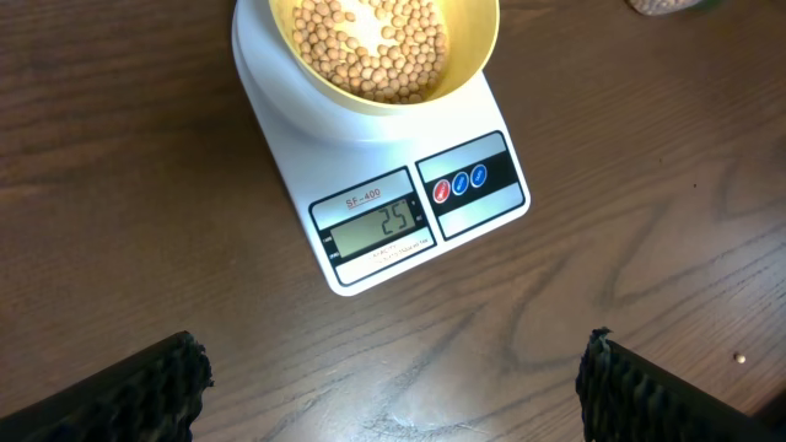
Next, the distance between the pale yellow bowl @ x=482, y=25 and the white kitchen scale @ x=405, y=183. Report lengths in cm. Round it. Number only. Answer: 10
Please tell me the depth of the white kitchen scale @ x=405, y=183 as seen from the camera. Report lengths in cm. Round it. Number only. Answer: 25
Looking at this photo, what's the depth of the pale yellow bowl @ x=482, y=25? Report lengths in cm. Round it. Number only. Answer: 22
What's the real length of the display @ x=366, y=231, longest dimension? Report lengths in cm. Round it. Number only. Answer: 5
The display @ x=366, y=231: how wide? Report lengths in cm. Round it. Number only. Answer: 2
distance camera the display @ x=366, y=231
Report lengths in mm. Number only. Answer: 248
